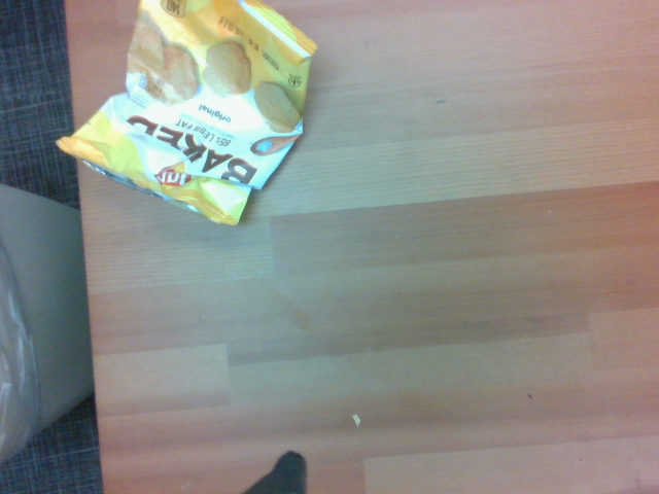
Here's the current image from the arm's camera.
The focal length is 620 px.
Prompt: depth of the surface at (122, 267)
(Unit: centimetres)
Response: 43.6

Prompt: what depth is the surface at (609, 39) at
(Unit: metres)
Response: 0.430

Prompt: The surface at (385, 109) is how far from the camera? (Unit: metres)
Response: 0.433

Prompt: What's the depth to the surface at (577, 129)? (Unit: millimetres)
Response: 429

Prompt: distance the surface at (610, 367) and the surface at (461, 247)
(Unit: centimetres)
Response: 12.7

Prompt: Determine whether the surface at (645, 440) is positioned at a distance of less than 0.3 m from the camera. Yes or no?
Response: No

